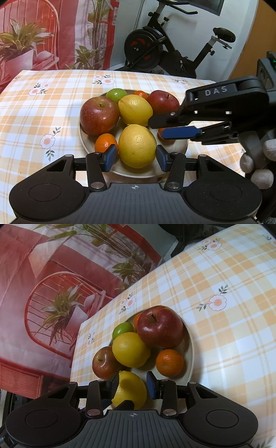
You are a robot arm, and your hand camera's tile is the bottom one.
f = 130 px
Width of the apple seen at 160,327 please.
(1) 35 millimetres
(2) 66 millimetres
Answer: 2
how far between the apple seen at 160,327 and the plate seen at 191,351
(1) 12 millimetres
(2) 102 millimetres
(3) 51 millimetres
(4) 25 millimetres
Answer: 3
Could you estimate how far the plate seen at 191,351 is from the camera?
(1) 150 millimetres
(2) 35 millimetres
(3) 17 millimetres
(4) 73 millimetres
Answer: 1
